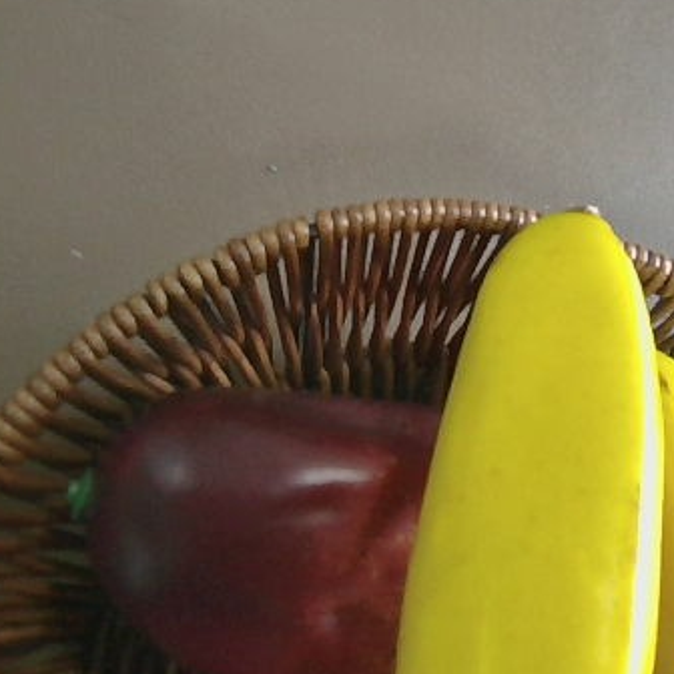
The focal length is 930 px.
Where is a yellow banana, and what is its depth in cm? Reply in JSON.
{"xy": [530, 596], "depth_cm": 11.8}
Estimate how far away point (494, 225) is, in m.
0.203
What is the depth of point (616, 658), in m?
0.115
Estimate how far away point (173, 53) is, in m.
0.225
